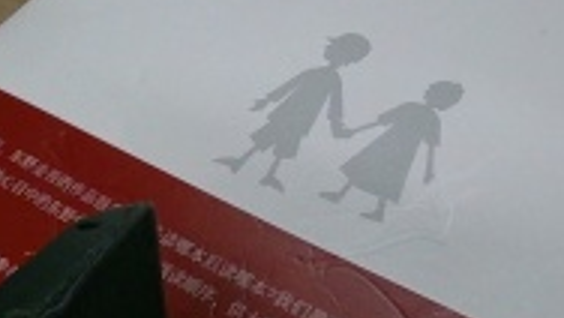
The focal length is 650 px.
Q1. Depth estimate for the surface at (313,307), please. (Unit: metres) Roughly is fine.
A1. 0.10 m.

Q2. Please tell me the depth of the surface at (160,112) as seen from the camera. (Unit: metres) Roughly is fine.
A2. 0.13 m.

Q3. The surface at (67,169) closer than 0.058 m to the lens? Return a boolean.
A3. False

